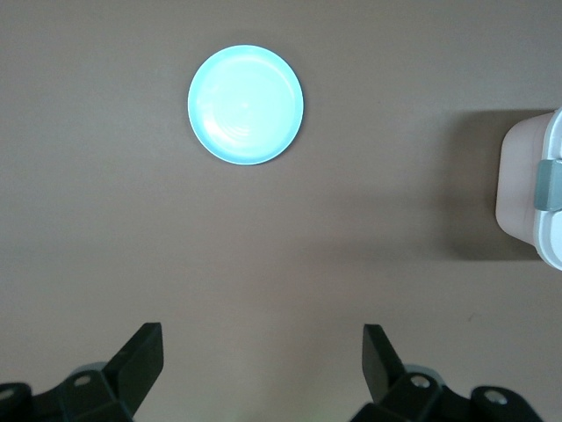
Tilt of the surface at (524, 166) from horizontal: 82°
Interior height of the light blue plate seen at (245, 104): 0.013 m
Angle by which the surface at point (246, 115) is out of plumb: 88°
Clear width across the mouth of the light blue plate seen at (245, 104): 0.173 m
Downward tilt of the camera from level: 82°
